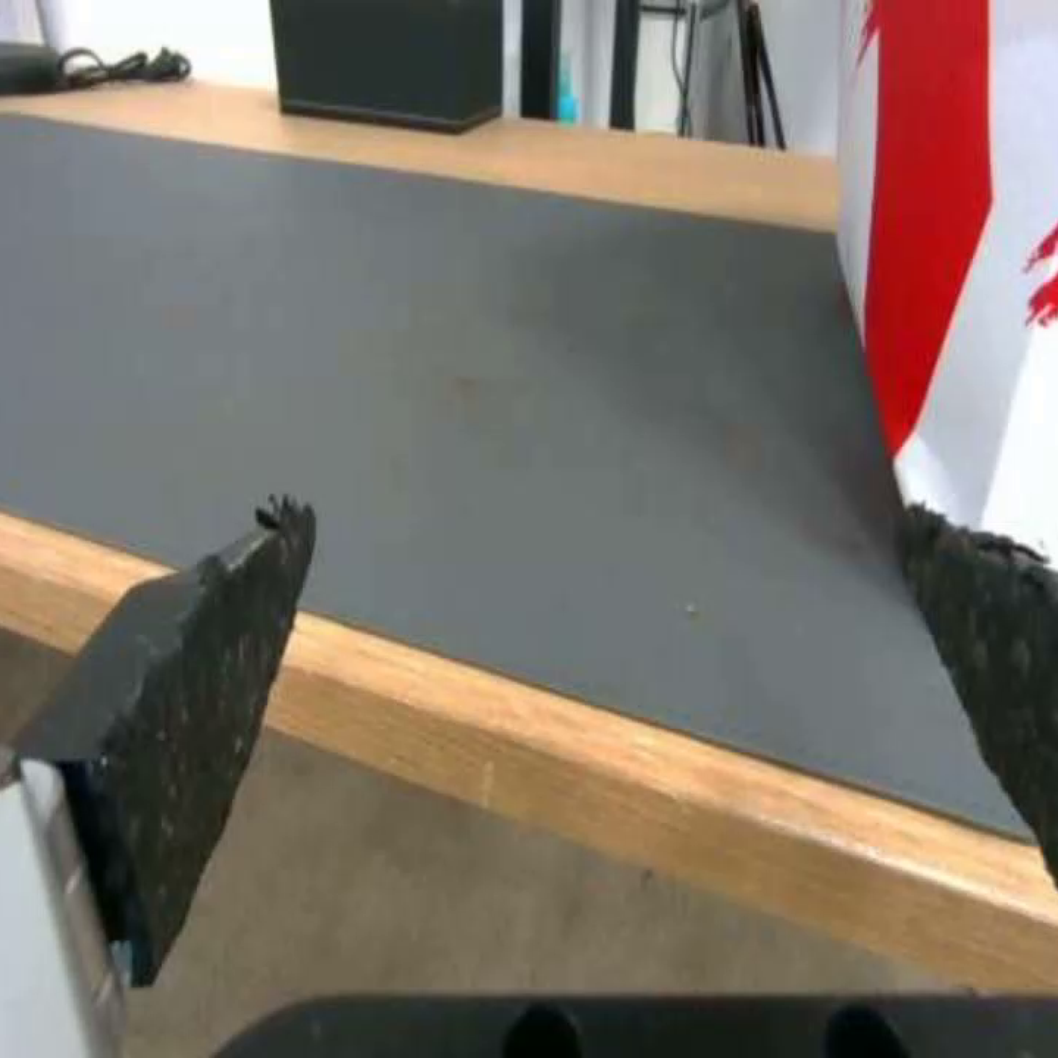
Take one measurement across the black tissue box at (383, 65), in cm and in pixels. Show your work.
True size: about 22.7 cm
Edge pixels: (276, 65), (501, 65)
Size in the image = 501 - 276 = 225 px
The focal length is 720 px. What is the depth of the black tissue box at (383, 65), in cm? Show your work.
Distance from the camera = focal length * true size / size in the image = 720 * 22.7 / 225 = 72.6 cm
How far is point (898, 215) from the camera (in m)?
0.23
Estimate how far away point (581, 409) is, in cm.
31.7
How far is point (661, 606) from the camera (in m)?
0.23
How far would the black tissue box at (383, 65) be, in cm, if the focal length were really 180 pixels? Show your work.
Distance from the camera = focal length * true size / size in the image = 180 * 22.7 / 225 = 18.2 cm
